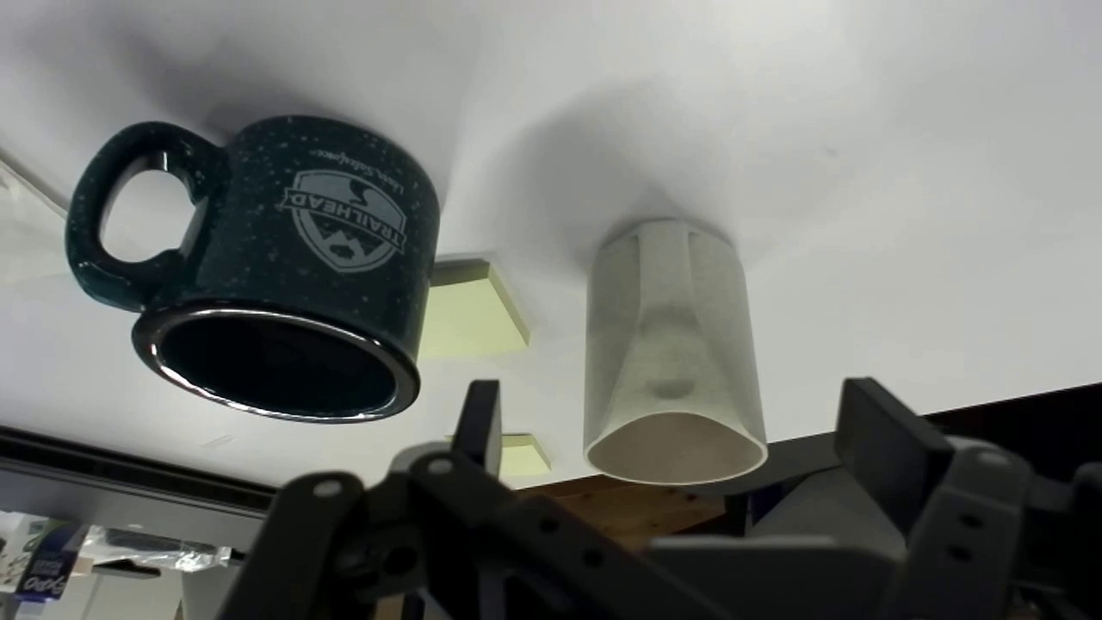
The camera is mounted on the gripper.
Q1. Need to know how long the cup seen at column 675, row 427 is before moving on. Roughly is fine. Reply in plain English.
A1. The estimated length of the cup seen at column 675, row 427 is 13 centimeters.

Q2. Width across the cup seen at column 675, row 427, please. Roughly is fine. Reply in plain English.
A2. The cup seen at column 675, row 427 has a width of 7 centimeters.

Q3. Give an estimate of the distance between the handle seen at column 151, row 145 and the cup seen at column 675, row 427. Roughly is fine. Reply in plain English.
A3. The actual distance between the handle seen at column 151, row 145 and the cup seen at column 675, row 427 is close to 25 centimeters.

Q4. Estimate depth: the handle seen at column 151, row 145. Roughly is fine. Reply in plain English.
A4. The camera is separated from the handle seen at column 151, row 145 by 23 centimeters.

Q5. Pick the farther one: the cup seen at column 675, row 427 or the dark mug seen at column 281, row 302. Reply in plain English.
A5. In this photo, of the cup seen at column 675, row 427 and the dark mug seen at column 281, row 302, the more distant one is the cup.

